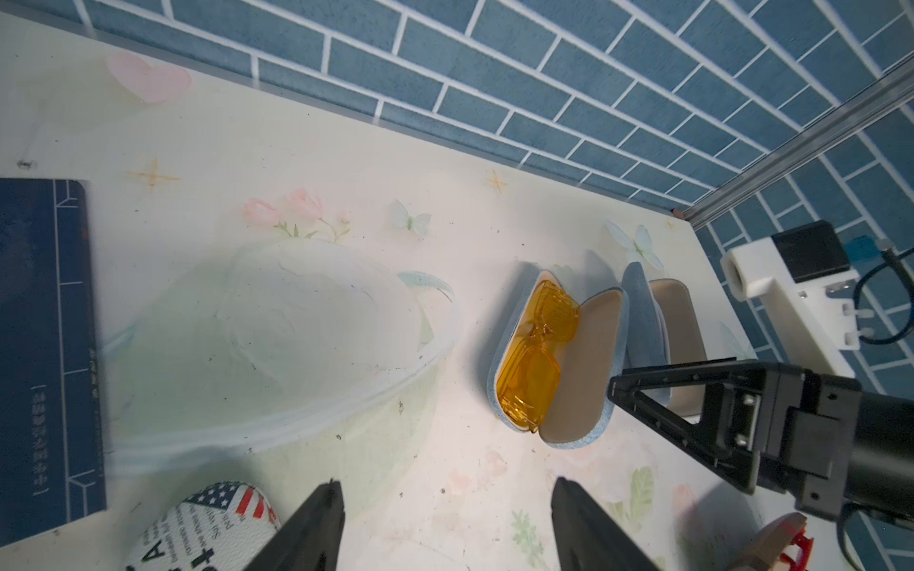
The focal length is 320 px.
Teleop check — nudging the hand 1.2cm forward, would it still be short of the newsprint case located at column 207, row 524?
Yes.
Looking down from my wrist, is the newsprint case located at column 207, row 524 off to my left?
Yes.
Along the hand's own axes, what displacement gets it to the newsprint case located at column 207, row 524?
Left: 11.0cm, down: 6.3cm, forward: 2.6cm.
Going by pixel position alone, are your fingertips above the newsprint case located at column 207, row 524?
Yes.
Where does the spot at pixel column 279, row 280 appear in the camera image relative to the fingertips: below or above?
Above.
